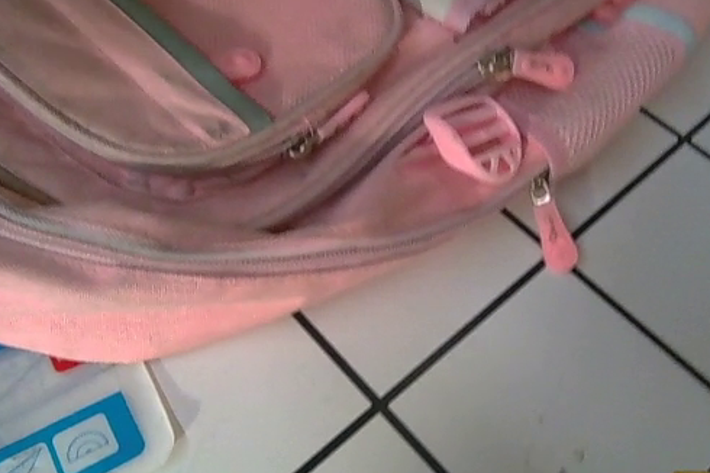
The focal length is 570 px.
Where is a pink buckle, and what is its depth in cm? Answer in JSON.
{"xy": [477, 137], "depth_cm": 21.9}
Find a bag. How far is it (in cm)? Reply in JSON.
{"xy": [206, 135], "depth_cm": 20.1}
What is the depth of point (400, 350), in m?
0.224
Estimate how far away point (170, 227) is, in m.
0.181
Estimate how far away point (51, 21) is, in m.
0.207
